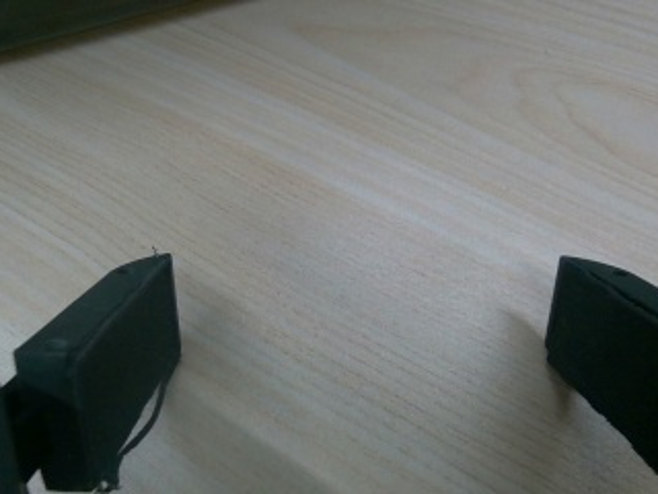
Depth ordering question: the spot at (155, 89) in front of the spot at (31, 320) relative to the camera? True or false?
False
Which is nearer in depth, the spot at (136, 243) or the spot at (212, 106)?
The spot at (136, 243)
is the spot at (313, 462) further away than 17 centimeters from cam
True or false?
False
